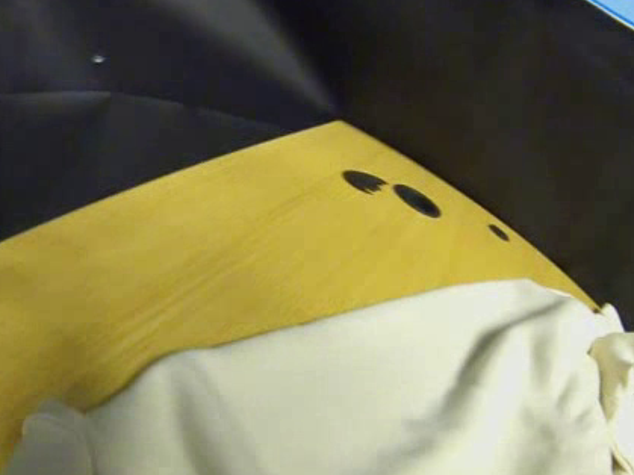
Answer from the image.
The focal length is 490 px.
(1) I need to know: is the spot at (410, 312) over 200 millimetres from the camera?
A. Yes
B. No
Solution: A
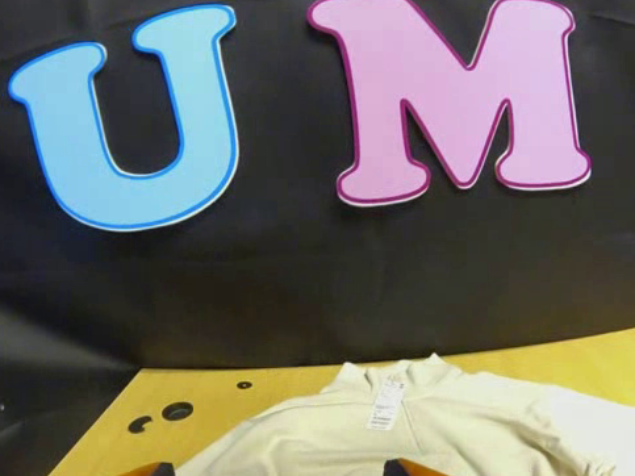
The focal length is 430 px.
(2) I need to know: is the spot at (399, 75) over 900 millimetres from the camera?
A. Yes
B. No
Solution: B
